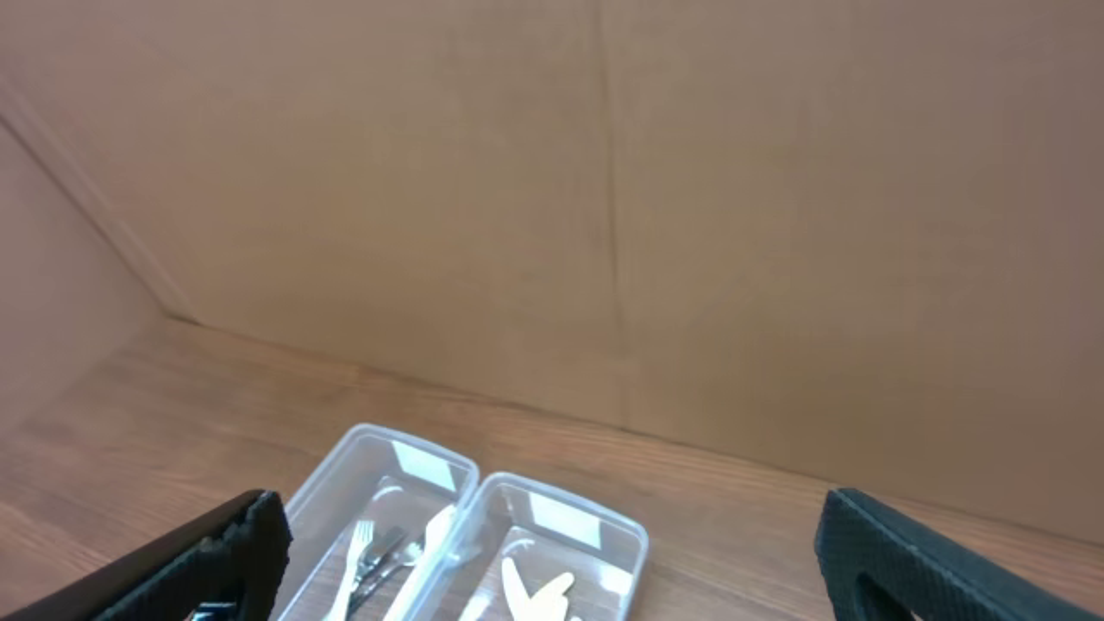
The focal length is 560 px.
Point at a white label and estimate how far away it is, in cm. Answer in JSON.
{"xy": [561, 518], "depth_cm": 60.4}
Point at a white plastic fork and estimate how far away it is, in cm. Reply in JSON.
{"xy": [363, 533], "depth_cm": 68.0}
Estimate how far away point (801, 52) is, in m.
0.366
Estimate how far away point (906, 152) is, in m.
0.384
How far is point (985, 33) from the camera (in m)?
0.324
